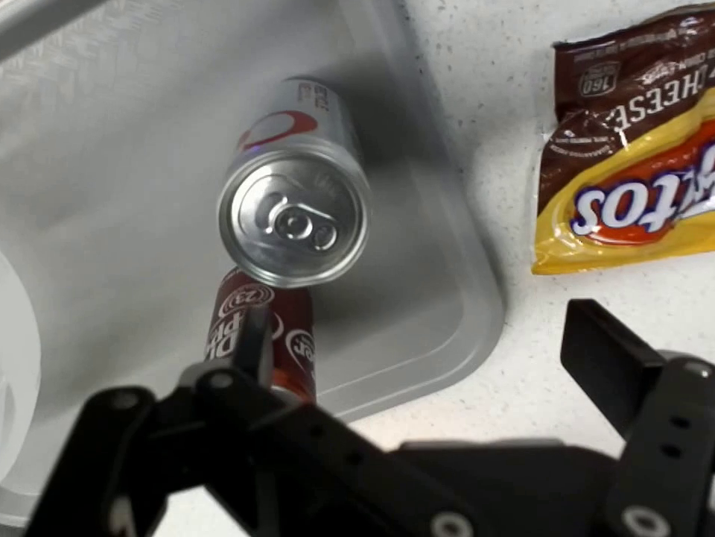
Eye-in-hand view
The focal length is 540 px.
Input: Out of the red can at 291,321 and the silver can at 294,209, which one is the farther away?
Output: the red can
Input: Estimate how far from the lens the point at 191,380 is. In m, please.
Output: approx. 0.116 m
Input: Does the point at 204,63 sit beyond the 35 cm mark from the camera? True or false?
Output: false
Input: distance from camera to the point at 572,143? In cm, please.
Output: approx. 27.6 cm
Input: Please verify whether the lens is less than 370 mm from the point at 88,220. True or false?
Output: true
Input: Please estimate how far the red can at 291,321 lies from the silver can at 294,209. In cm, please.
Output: approx. 10.5 cm
